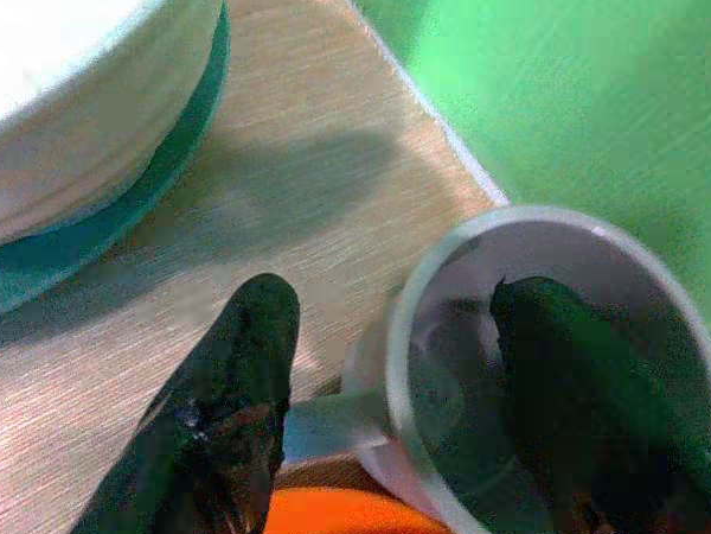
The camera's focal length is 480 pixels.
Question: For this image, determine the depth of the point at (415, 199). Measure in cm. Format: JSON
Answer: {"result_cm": 19.9}

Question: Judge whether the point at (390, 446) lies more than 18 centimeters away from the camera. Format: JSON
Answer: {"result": false}

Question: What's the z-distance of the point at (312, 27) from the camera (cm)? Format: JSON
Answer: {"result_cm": 21.4}

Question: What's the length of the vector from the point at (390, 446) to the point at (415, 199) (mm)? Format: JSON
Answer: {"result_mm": 118}

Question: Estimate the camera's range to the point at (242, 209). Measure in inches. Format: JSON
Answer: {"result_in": 7.2}

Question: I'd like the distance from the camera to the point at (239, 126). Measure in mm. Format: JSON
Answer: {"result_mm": 193}

